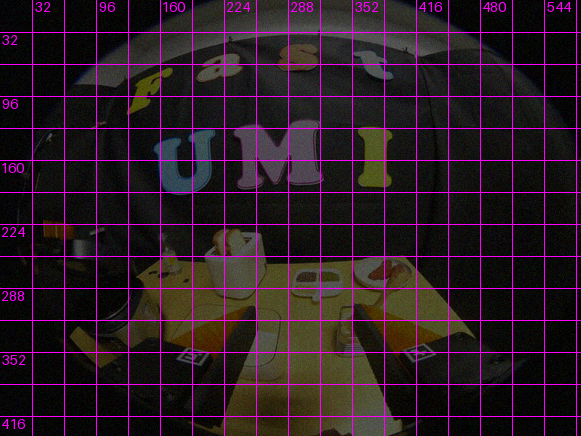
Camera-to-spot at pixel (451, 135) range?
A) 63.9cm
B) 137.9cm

A)

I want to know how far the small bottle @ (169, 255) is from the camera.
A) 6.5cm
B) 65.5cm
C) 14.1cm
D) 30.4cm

B)

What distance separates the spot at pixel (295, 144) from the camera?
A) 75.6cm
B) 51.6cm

A)

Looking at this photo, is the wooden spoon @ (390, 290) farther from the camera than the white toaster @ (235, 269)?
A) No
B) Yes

A)

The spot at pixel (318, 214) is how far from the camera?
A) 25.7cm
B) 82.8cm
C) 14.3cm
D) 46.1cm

B)

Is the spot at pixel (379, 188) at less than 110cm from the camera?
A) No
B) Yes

B)

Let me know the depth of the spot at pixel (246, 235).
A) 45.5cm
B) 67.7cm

B)

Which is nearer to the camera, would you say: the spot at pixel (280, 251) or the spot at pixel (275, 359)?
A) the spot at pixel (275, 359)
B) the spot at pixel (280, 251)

A)

